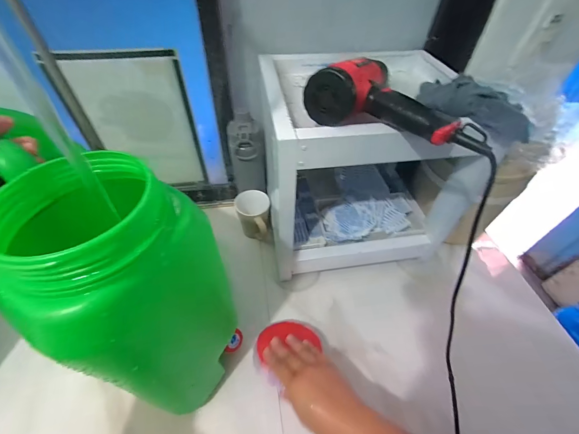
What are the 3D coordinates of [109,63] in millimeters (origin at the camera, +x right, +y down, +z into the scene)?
(-324, -275, 501)

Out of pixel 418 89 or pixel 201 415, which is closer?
pixel 201 415

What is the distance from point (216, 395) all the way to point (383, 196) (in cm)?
51.9

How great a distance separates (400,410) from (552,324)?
1.211 ft

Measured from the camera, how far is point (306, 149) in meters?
0.371

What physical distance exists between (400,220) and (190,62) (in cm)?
51.9

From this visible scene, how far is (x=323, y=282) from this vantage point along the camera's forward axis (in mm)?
628

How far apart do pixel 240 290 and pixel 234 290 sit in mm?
13

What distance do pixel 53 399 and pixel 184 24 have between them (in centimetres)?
67.1

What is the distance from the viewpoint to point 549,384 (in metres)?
0.609

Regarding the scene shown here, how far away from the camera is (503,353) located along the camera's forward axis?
0.692 meters

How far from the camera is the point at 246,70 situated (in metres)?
0.574

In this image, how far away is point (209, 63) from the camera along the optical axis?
51.4 centimetres

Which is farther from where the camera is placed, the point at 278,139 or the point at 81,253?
the point at 278,139

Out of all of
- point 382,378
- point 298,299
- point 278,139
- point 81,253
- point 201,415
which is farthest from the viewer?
point 298,299

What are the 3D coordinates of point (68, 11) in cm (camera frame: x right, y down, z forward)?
(-33.0, -30.5, 41.5)

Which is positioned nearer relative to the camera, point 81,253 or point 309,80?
point 81,253

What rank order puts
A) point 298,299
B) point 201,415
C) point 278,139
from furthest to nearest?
point 298,299 > point 201,415 > point 278,139

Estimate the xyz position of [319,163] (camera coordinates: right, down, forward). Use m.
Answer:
(0.043, -0.074, 0.390)

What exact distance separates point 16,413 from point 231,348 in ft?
1.192

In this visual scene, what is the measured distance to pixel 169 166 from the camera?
67.0 cm

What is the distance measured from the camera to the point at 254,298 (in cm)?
59.3

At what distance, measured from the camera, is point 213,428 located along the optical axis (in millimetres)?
447
